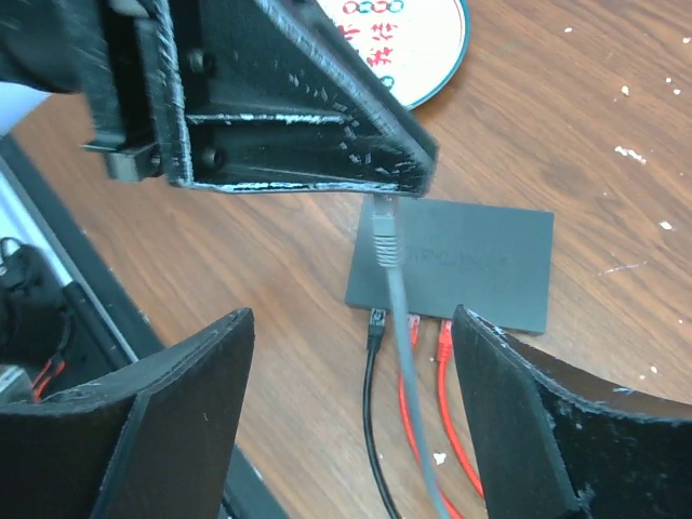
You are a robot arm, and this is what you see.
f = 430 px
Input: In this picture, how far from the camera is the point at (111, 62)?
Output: 4.6 inches
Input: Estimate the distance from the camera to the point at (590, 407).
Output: 2.7 inches
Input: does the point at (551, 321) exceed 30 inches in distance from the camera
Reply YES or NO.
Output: NO
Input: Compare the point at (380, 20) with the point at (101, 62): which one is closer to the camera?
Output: the point at (101, 62)
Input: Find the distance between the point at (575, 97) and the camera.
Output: 15.5 inches
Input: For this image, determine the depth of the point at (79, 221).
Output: 17.7 inches
